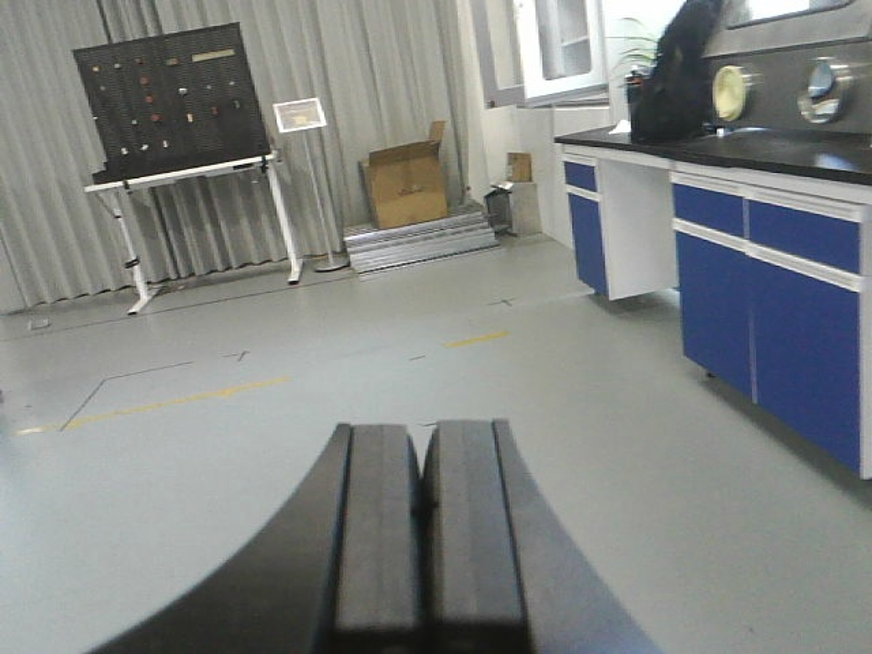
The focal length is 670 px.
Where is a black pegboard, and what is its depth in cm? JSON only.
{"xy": [170, 96], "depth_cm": 405.5}
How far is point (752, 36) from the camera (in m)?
1.767
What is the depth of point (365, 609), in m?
0.078
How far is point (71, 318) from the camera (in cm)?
446.2
